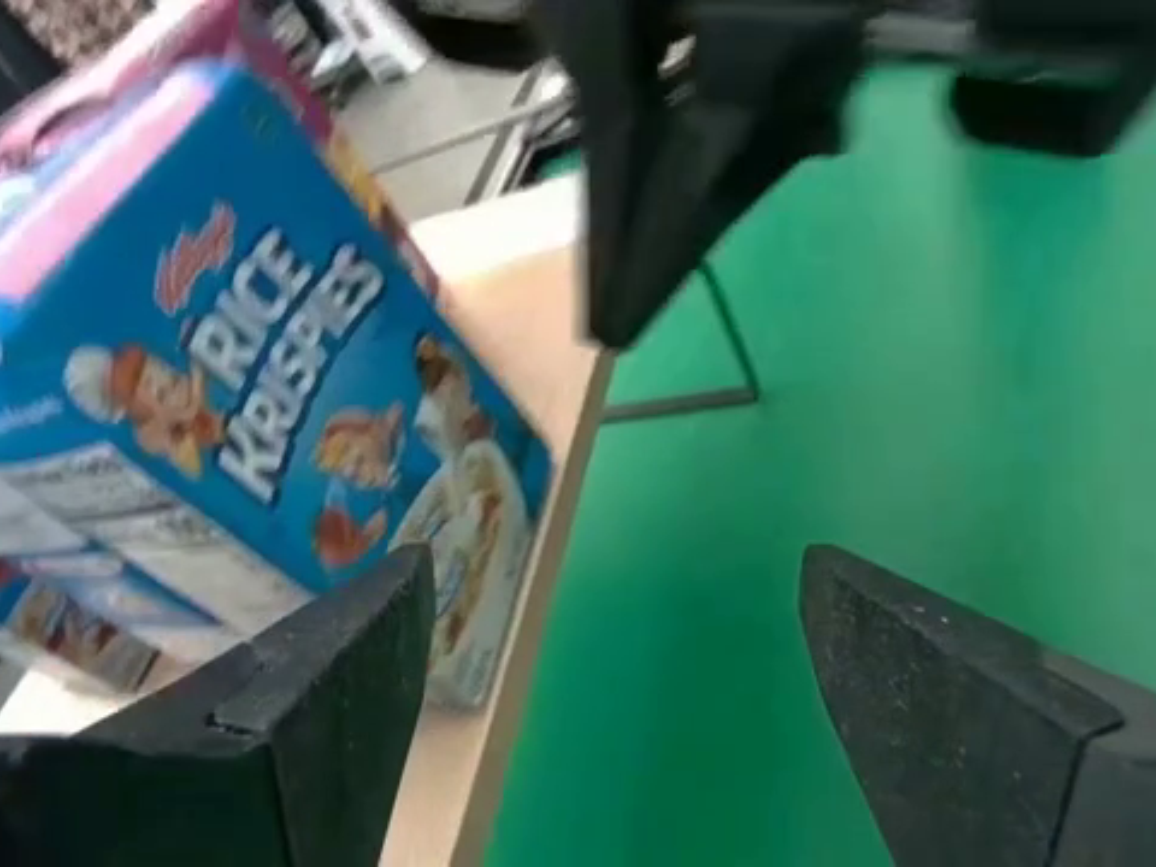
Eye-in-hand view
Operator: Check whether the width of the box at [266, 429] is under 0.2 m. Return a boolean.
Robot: True
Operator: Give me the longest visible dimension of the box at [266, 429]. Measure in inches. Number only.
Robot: 4.8
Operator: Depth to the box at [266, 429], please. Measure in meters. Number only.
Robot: 0.131
